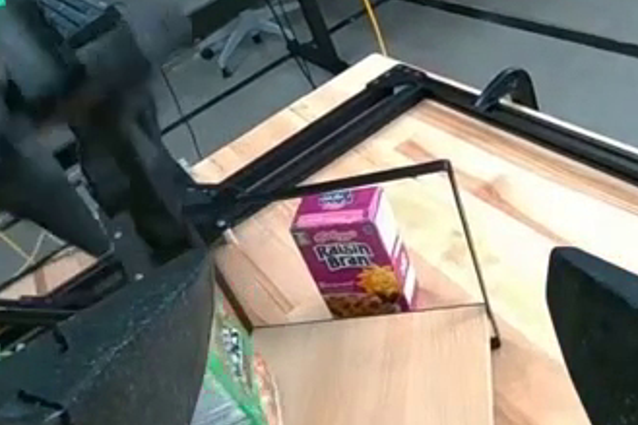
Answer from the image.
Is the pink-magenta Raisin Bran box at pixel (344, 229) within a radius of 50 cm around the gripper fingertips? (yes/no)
Yes.

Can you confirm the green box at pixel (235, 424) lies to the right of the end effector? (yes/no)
No.

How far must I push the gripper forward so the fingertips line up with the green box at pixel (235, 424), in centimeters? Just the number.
22.1

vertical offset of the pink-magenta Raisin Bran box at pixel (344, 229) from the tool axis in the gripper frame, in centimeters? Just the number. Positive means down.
16.6

